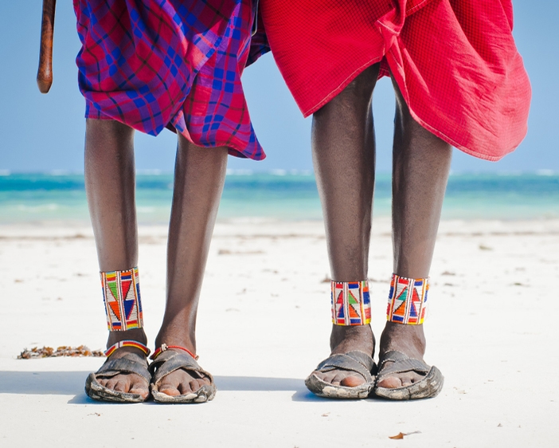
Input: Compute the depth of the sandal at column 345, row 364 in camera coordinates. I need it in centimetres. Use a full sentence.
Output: In this image, the depth of the sandal at column 345, row 364 is roughly 154.2 centimetres.
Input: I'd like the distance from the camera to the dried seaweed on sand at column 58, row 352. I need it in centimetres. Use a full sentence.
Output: The depth of the dried seaweed on sand at column 58, row 352 is 186.4 centimetres.
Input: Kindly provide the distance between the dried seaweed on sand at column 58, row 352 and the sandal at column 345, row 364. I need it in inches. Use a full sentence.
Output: A string stretched from the dried seaweed on sand at column 58, row 352 to the sandal at column 345, row 364 would measure 24.6 inches.
